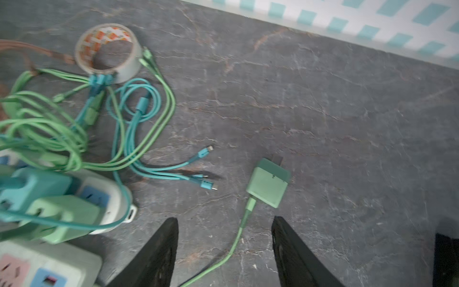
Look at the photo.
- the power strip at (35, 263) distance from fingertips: 22.3cm
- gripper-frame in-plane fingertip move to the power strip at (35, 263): left: 19.9cm, down: 9.6cm
